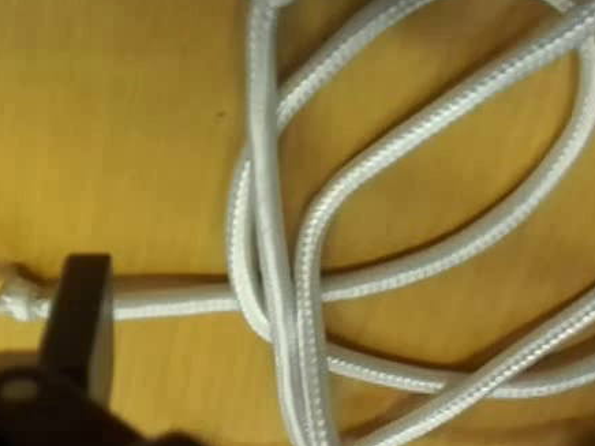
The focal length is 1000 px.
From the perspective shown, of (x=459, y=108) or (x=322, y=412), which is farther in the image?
(x=322, y=412)

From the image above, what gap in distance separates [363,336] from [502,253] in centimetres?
4.1

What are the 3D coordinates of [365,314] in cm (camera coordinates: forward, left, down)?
(25.5, -1.6, 2.3)

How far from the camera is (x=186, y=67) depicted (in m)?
0.211

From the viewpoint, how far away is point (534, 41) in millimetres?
206

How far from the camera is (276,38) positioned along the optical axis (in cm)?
20.5

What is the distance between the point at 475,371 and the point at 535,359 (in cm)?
1.6

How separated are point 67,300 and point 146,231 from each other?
101 mm

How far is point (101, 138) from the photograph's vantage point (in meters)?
0.221

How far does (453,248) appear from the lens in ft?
0.785

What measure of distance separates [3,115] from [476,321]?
0.126 m

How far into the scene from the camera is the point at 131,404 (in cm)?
27.1

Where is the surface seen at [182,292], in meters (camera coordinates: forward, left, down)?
(0.246, 0.029, 0.017)

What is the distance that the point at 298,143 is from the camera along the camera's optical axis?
0.735 feet

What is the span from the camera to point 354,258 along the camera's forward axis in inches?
9.59

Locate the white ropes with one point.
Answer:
(475, 83)
